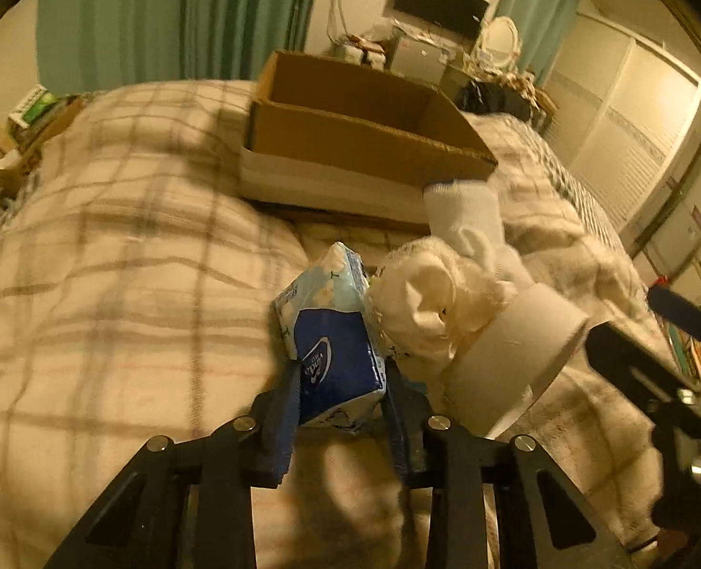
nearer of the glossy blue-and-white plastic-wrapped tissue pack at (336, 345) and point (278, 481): point (278, 481)
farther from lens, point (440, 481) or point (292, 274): point (292, 274)
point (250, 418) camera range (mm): 78
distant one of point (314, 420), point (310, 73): point (310, 73)
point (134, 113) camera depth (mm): 203
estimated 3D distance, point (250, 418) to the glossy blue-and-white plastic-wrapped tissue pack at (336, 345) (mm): 44
